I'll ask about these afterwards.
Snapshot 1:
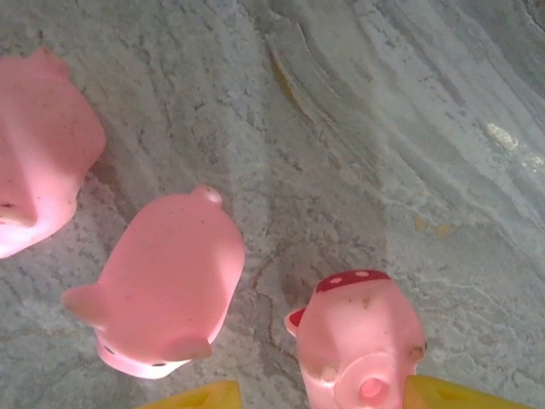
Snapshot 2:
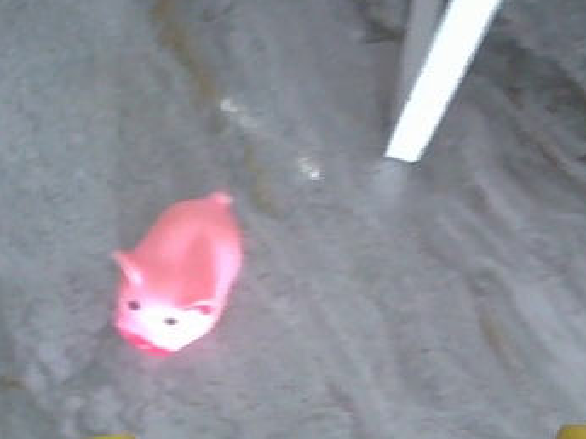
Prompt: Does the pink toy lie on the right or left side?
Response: left

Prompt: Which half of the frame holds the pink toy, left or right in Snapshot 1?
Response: left

